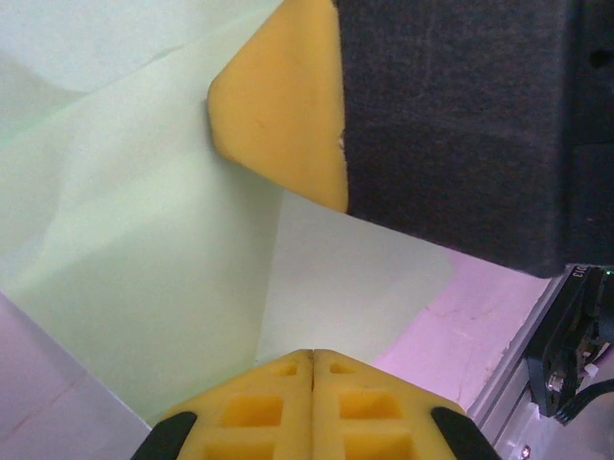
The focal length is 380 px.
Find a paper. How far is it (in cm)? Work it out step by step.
Pixel: (137, 237)
Endpoints: (131, 73), (150, 422)
Span in pixels = sqrt((150 - 131)^2 + (422 - 73)^2) = 350 px
True span: about 7.5 cm
Distance = focal length * true span / span in pixels = 380 * 7.5 / 350 = 8.1 cm
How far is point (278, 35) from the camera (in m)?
0.06
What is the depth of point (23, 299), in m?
0.07
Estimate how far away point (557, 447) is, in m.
0.31
